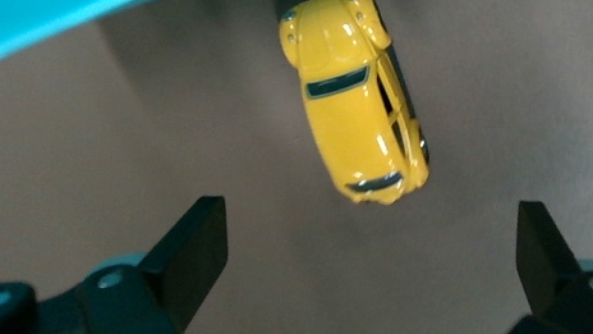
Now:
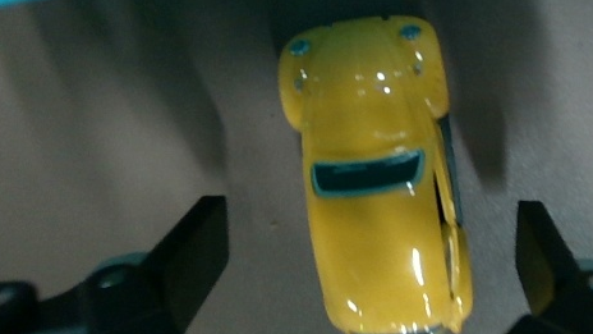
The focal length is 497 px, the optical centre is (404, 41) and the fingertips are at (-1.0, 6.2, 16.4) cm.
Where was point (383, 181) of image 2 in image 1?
[346, 84]
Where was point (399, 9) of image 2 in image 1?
out of view
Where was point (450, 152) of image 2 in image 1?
[397, 70]
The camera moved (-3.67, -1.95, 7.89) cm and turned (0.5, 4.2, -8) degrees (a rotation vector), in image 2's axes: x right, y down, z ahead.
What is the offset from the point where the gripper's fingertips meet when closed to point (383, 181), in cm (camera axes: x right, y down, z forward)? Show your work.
Same point in image 1: (346, 84)
Lens distortion: small
Corrected for the turn = (346, 84) rotated by (-0.5, -4.2, 8) degrees = (303, 78)
Parallax in y = 78 - 181 = -103 px
Pixels from centre = 78 - 41 = 37 px
Depth = (focal length * move down - pixels from centre * move ahead) / parallax = (497 * (-1.95) - 37 * 7.89) / (-103) = (-969.15 - 291.93) / (-103) = -1261.08 / (-103) = 12.2 cm
Right of the camera = (x - centre x) * depth / focal length = (383 - 404) * 12.2 / 497 = -0.5 cm
Down from the camera = (y - centre y) * depth / focal length = (181 - 41) * 12.2 / 497 = 3.4 cm
From the fingertips = (right, down, depth) - fingertips = (-0.5, 3.4, 12.2) - (-1.0, 6.2, 16.4) = (0.5, -2.8, -4.2) cm
If I closed now, would that point be between the fingertips? no
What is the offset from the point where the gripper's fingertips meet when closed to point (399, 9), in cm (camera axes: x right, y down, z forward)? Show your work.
Same point in image 1: out of view, so can't triangulate
Estimated depth ≈ 15.2 cm
Right of the camera = (x - centre x) * depth / focal length = (399 - 404) * 15.2 / 497 = -0.2 cm
Down from the camera = (y - centre y) * depth / focal length = (9 - 41) * 15.2 / 497 = -1.0 cm
From the fingertips = (right, down, depth) - fingertips = (-0.2, -1.0, 15.2) - (-1.0, 6.2, 16.4) = (0.8, -7.2, -1.2) cm
If I closed now, would that point be between the fingertips? no
